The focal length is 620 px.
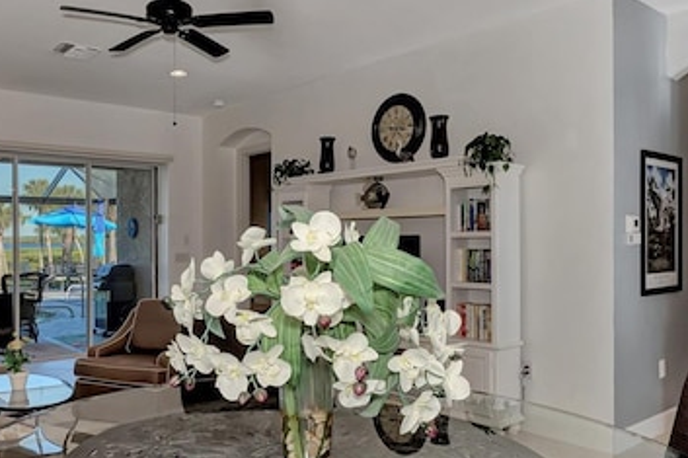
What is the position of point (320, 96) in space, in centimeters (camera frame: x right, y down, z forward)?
(-23, -117, 549)

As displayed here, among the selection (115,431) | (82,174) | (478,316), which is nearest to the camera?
(115,431)

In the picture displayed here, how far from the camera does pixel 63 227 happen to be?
613 centimetres

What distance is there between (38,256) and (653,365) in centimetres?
533

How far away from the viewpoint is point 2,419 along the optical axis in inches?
154

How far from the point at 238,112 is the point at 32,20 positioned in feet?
9.16

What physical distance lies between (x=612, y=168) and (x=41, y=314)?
525cm

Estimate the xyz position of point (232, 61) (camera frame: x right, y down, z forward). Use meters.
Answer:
(-0.90, -1.33, 4.85)

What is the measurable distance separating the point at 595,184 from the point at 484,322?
3.45ft

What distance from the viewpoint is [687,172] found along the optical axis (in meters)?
4.50

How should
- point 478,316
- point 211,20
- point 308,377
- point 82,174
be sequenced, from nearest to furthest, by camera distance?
point 308,377 < point 211,20 < point 478,316 < point 82,174

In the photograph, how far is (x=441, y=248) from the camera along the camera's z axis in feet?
15.4

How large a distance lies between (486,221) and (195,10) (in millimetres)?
2231

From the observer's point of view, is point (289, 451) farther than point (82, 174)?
No

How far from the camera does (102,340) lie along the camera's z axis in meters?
6.41

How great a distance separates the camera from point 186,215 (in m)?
6.78

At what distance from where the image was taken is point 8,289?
564cm

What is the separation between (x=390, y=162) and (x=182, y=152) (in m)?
2.89

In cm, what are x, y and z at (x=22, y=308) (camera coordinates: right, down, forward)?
(-322, 80, 576)

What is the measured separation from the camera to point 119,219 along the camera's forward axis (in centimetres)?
662

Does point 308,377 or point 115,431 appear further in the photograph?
point 115,431

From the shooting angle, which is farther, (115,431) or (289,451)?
(115,431)

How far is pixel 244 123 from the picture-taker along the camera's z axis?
6.25 m
